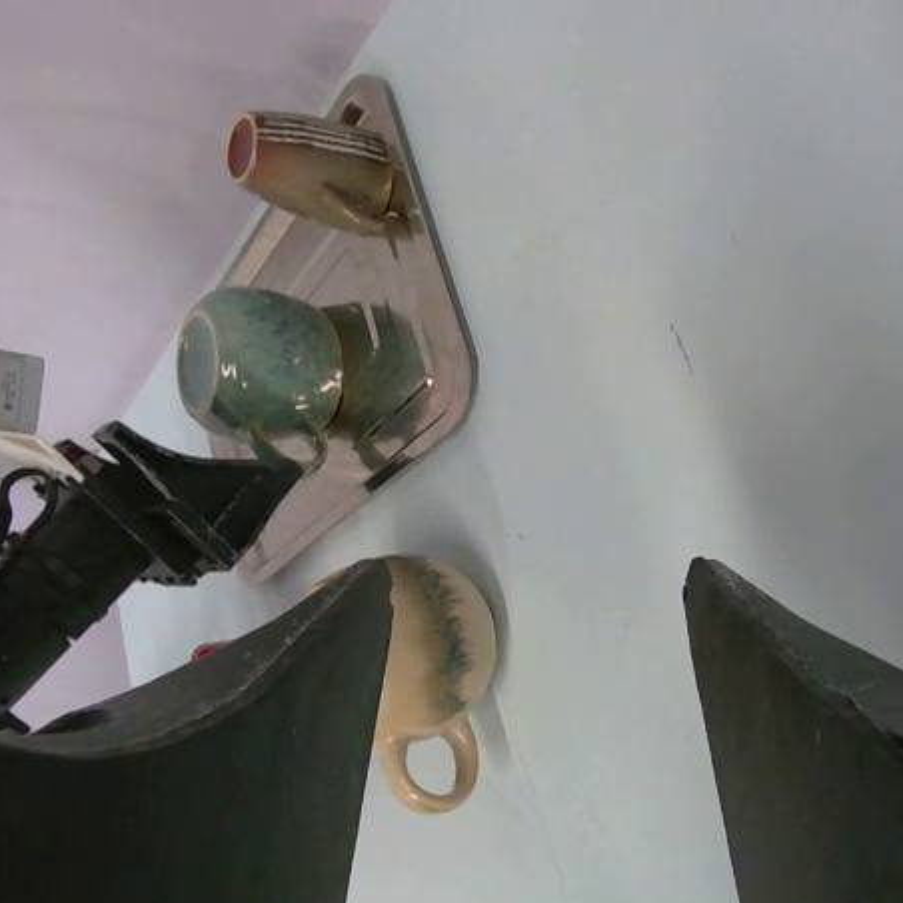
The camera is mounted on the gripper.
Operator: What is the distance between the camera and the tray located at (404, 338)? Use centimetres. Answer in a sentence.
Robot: In this image, the depth of the tray located at (404, 338) is roughly 49.7 cm.
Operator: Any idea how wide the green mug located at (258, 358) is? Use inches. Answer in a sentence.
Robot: For the green mug located at (258, 358), the width is 4.6 in.
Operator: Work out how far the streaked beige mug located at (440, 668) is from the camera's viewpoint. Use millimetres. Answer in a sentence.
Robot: The z-distance from the camera to the streaked beige mug located at (440, 668) is 395 mm.
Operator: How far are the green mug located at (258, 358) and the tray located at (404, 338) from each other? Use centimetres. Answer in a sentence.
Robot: The Euclidean distance from the green mug located at (258, 358) to the tray located at (404, 338) measures 9.8 cm.
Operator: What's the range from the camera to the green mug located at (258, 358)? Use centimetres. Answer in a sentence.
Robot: The depth of the green mug located at (258, 358) is 50.6 cm.
